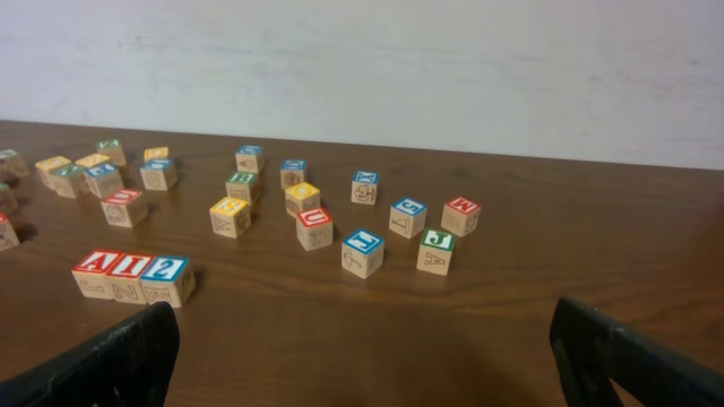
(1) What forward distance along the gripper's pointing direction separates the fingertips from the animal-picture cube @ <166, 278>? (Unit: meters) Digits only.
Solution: 0.168
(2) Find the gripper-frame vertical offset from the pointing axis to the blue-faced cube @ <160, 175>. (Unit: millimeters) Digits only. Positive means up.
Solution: -90
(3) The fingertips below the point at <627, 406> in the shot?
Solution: no
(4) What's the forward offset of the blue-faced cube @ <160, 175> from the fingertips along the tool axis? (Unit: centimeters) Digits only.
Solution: 35.8
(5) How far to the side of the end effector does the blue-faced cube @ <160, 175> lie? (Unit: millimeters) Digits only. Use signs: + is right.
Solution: -252
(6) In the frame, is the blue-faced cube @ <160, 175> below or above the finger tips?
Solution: above
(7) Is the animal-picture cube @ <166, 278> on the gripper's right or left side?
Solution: left
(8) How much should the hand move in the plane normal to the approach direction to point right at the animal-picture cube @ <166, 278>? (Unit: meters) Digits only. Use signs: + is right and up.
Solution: (-0.155, -0.107)
